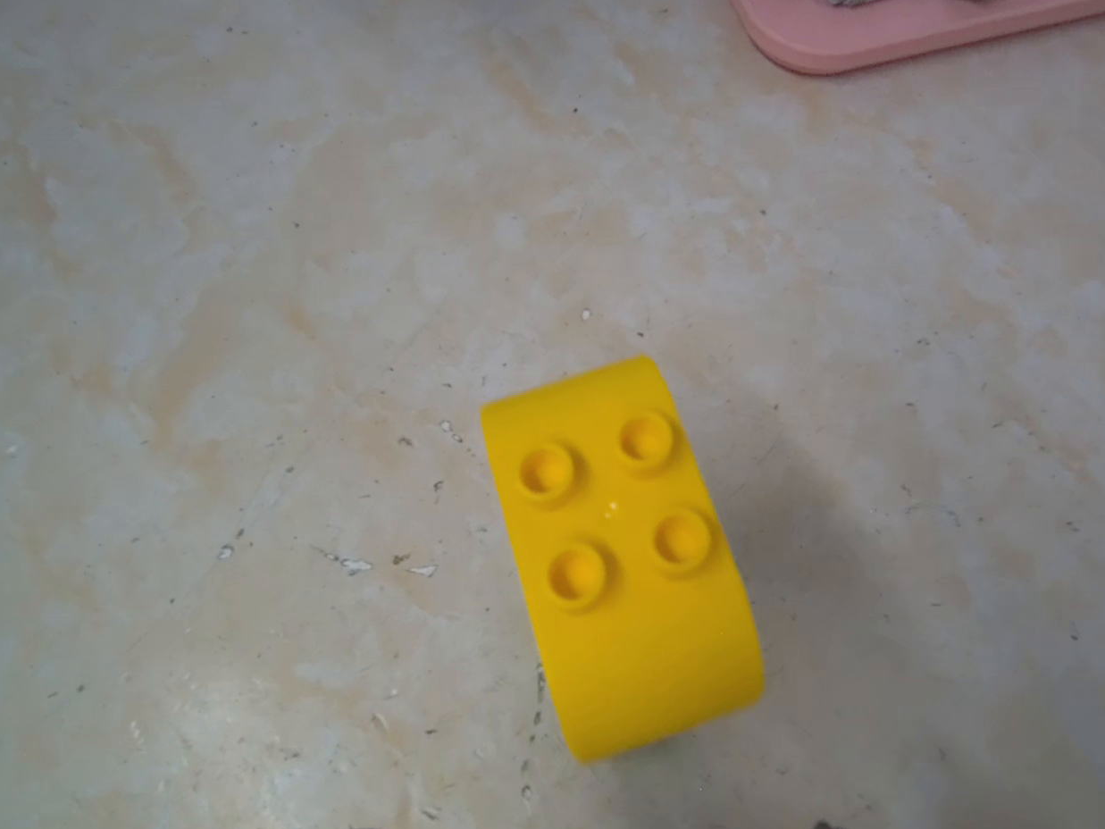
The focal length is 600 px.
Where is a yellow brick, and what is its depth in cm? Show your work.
Pixel: (626, 568)
Opposite edges: (522, 588), (719, 526)
Apparent size = sqrt((719 - 522)^2 + (588 - 526)^2) = 207 px
Physical size ≈ 2.9 cm
Depth = focal length * physical size / apparent size = 600 * 2.9 / 207 = 8.4 cm
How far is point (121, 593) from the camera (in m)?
0.185
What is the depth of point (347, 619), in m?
0.180
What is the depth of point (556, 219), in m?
0.230
